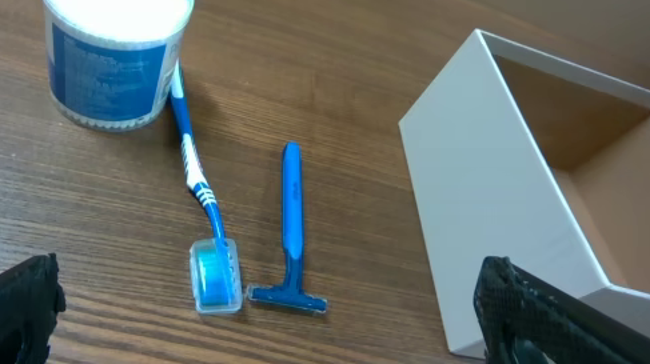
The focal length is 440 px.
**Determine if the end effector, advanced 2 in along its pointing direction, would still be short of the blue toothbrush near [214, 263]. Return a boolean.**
true

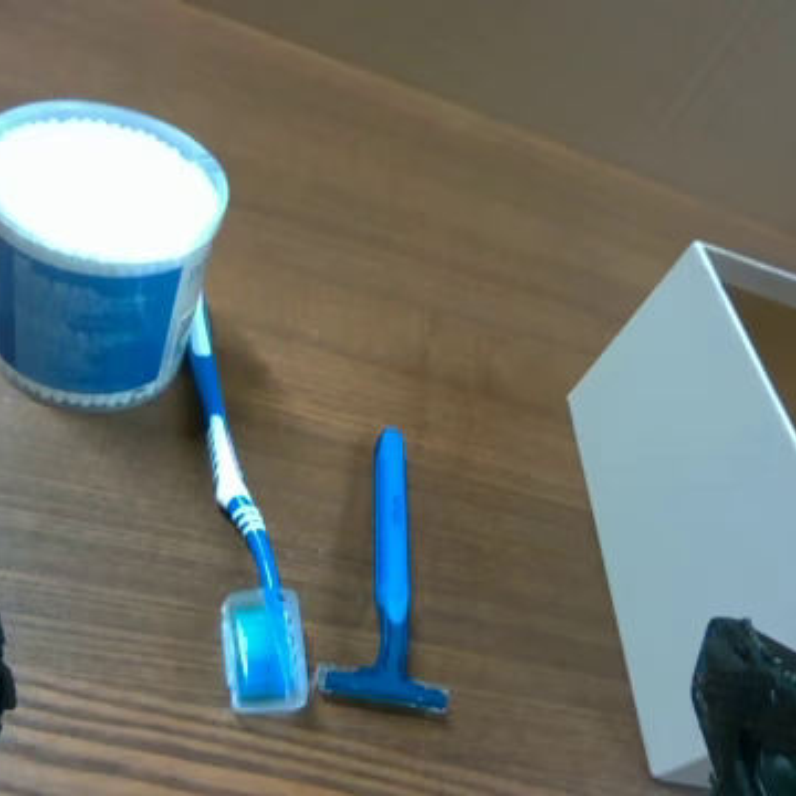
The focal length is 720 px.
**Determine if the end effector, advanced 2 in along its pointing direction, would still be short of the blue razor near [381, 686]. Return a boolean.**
true

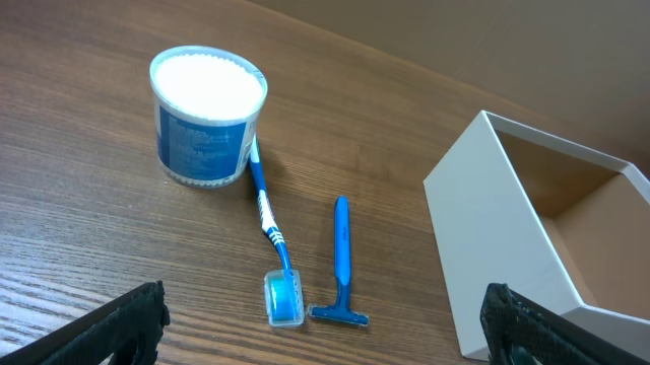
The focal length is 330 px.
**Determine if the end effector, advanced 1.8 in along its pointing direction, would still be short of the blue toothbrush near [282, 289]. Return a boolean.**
true

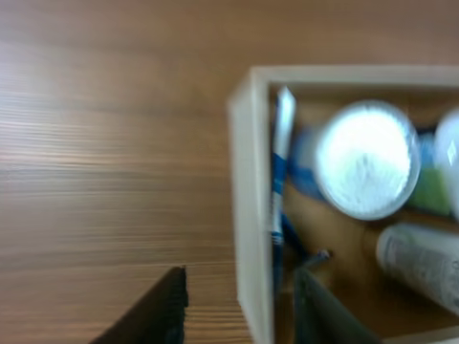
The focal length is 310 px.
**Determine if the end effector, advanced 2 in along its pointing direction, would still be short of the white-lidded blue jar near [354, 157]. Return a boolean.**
true

